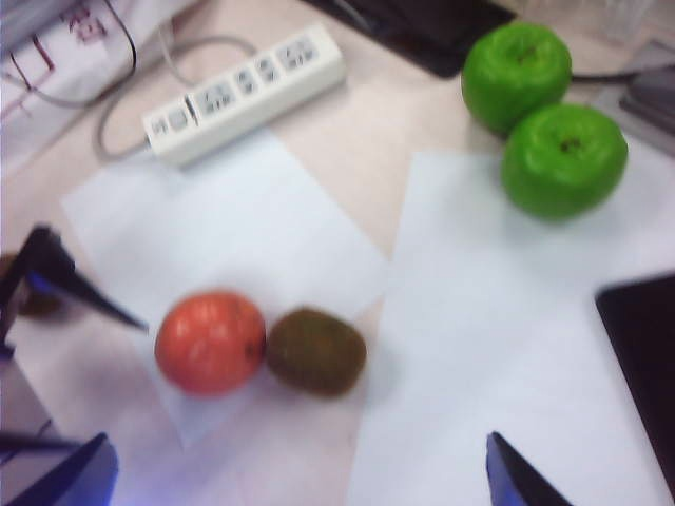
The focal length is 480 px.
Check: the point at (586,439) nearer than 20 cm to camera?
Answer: No
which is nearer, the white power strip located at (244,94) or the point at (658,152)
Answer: The point at (658,152)
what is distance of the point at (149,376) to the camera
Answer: 39.3 cm
